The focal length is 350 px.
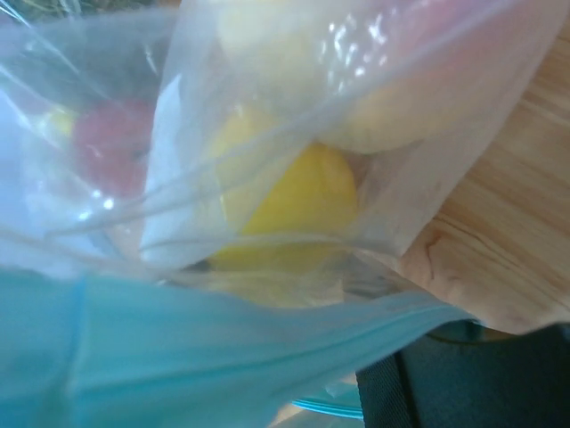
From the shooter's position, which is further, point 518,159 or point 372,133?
point 372,133

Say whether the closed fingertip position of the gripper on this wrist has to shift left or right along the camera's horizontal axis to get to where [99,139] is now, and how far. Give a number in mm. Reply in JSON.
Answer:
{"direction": "left", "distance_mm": 122}

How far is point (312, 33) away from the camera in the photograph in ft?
0.481

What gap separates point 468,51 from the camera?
0.376 feet

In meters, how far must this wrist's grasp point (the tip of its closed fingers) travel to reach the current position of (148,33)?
0.179

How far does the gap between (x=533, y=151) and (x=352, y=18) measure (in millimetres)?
82

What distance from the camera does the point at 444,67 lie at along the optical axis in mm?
120

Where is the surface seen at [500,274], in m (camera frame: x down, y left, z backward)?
(0.023, -0.080, -0.125)

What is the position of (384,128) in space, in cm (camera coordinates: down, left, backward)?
(-3.3, -4.1, -13.8)

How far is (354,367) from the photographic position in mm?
50

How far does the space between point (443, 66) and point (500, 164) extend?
0.129 ft

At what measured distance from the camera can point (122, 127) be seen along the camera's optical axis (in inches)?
9.14

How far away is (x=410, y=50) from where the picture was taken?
12.5 cm

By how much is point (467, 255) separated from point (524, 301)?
2.4 centimetres

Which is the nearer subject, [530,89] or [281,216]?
[530,89]

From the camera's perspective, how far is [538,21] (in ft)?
0.333

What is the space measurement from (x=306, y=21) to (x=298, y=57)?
14 millimetres

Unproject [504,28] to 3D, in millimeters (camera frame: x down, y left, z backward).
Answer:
(-58, -71, -107)

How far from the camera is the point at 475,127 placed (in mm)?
120

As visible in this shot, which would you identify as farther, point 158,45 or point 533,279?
point 158,45

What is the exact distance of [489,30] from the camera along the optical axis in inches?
4.31

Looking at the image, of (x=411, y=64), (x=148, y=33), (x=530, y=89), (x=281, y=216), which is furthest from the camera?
(x=148, y=33)

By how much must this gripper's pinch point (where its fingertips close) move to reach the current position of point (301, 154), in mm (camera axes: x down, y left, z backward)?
(-45, -10, -1)

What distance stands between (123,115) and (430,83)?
0.642 feet

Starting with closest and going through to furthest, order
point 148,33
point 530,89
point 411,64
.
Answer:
1. point 530,89
2. point 411,64
3. point 148,33

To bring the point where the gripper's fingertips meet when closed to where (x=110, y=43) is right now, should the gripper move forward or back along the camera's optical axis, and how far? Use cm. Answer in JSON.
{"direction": "forward", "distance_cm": 8.2}

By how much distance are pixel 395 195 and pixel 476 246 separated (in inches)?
1.42
